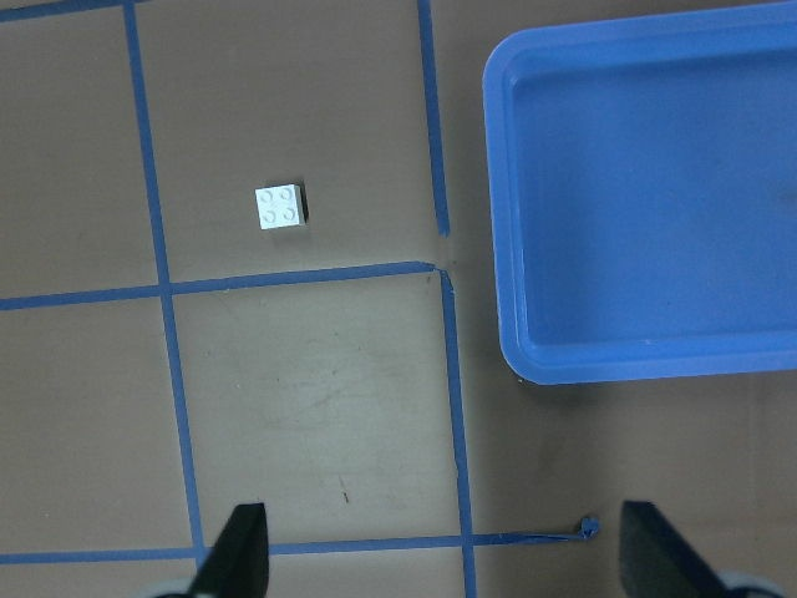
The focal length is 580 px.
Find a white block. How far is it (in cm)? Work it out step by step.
Location: (280, 211)
Opposite edges: (258, 209), (301, 204)
Size in pixels = √((301 − 258)² + (209 − 204)²) = 43 px
Actual size ≈ 3.5 cm
Depth = focal length × actual size / size in pixels = 580 × 3.5 / 43 = 47.2 cm
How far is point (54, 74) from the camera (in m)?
0.48
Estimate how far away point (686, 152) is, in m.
0.45
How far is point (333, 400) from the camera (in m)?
0.49
